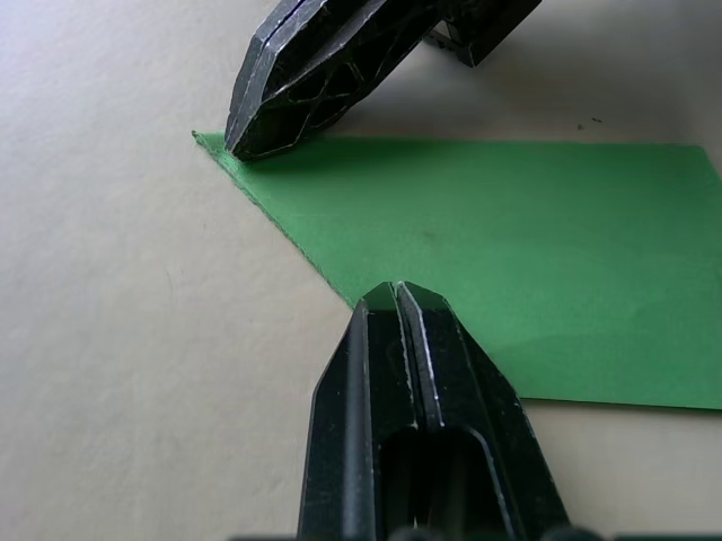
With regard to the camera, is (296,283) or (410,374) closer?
(410,374)

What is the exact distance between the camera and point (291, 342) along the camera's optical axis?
0.332ft

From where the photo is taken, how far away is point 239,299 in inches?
4.18

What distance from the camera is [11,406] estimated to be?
0.093m

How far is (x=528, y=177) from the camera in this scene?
4.92 inches

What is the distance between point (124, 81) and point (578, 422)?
0.158 meters

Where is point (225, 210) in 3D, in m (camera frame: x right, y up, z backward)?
(-0.036, 0.016, -0.118)

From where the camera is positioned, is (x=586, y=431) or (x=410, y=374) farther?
(x=586, y=431)

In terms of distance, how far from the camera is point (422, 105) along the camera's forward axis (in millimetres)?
137

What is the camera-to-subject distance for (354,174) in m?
0.123

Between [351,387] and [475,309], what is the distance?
0.160 ft

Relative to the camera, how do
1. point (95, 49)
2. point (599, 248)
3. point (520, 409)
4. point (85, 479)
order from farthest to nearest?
point (95, 49) > point (599, 248) > point (85, 479) > point (520, 409)

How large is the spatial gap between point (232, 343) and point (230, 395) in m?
0.012

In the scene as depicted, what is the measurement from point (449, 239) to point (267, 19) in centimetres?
7.2

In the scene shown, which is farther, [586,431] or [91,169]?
[91,169]

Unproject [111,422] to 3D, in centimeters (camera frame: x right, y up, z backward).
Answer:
(-5.2, -3.2, -9.2)

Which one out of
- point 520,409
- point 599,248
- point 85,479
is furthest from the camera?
point 599,248

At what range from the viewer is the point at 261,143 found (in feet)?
0.391

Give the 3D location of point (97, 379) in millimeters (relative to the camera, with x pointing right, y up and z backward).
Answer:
(-58, -24, -96)

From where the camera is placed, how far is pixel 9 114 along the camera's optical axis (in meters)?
0.133

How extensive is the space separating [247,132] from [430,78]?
2.54 inches

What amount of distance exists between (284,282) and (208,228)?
1.04 inches

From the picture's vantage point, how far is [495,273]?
10.8 centimetres
